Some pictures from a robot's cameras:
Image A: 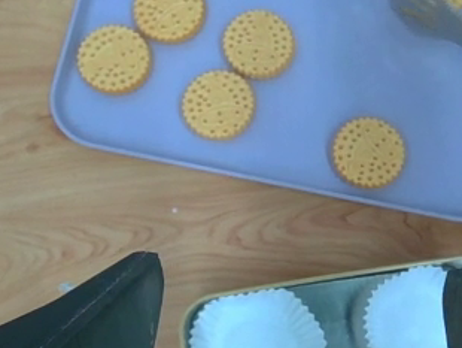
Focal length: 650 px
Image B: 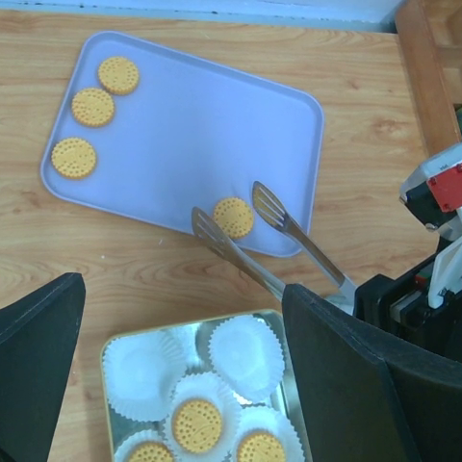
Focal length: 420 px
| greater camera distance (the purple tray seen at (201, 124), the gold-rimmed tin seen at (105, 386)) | the purple tray |
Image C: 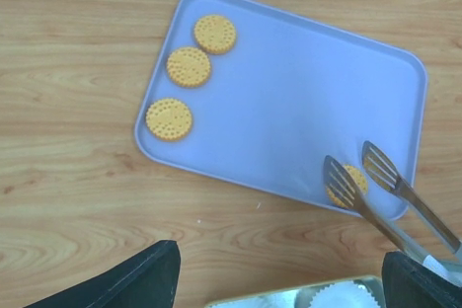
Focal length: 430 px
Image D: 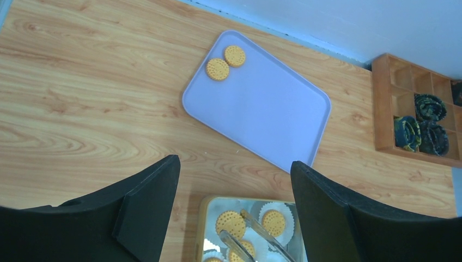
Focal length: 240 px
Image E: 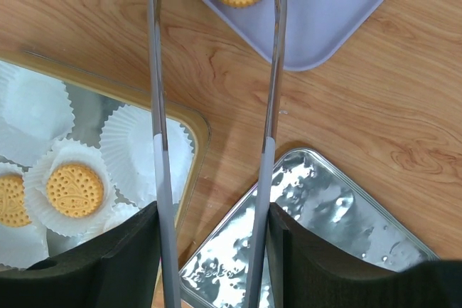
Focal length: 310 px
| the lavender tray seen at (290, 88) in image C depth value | 49.3 centimetres |
